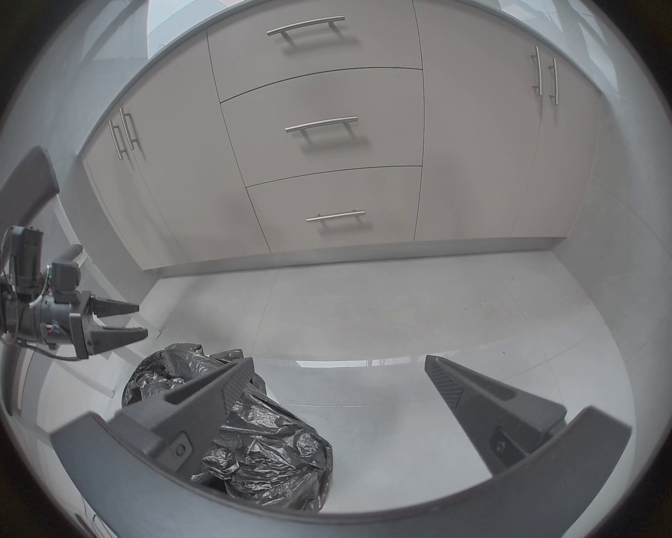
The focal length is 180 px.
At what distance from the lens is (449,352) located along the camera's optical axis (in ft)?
1.210

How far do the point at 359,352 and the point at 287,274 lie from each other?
38.2 centimetres

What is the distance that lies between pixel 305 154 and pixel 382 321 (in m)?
0.456

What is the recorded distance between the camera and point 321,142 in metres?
0.354

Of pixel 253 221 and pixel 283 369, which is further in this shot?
pixel 253 221

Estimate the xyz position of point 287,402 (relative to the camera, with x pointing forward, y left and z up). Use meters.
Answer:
(0.338, 0.105, -0.295)

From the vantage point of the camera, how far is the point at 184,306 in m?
0.593

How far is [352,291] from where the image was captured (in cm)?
55.5

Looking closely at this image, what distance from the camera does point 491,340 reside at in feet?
1.179

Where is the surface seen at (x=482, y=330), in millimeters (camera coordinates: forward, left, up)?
(388, -390, -163)

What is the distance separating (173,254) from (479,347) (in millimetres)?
1073

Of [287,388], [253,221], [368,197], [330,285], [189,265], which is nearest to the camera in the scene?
[287,388]

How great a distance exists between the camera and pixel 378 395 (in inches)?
13.04

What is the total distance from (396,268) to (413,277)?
0.069 metres

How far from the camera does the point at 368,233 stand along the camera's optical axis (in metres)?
0.512

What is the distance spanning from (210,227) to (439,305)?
2.428 feet

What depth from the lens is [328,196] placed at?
44.2cm

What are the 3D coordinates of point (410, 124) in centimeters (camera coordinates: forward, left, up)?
(31.3, -16.2, 31.3)

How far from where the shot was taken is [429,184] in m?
0.402

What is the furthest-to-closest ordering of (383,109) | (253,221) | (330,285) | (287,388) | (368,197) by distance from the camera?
(330,285), (253,221), (368,197), (287,388), (383,109)

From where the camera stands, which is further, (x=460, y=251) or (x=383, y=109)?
(x=460, y=251)

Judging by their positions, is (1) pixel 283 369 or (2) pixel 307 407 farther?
(1) pixel 283 369

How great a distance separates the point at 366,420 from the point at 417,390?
0.124 m
